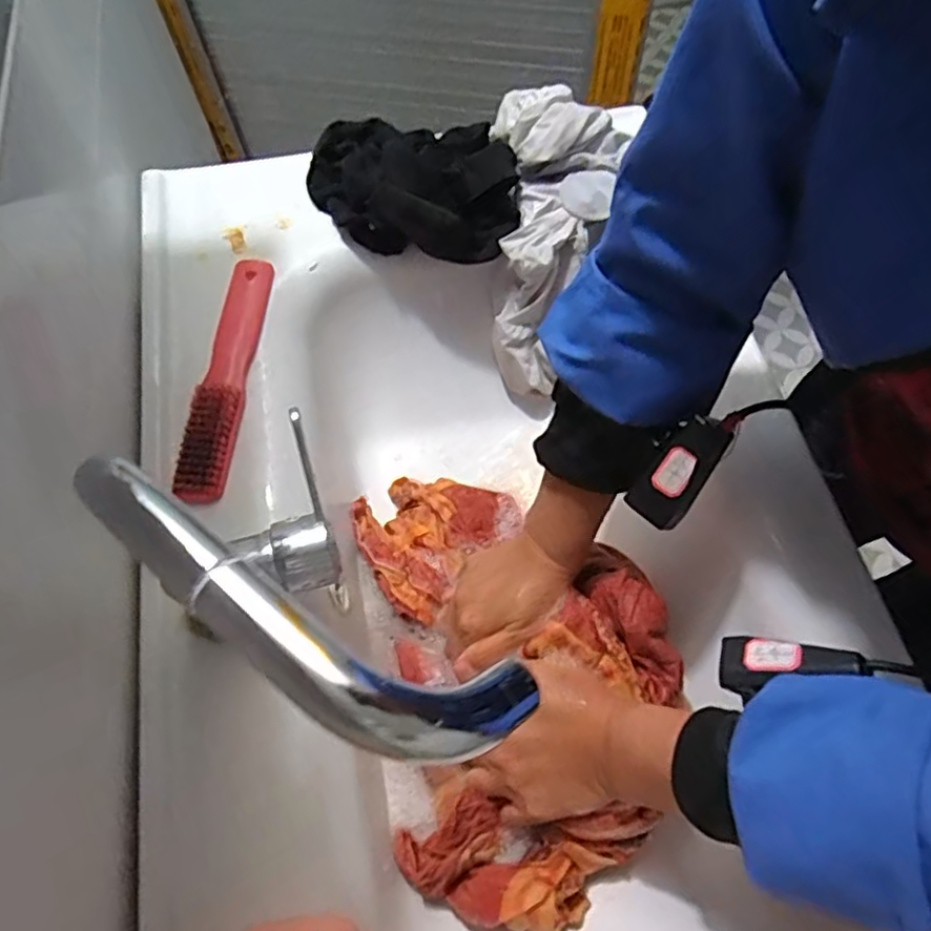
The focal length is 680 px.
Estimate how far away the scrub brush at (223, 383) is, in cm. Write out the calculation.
Edge pixels: (254, 259), (193, 505)
Real span parallel to the image plane ≈ 19.1 cm
Span in the image = √((254 - 193)² + (505 - 259)²) = 253 px
Depth = focal length · real span / span in the image = 680 · 19.1 / 253 = 51.3 cm
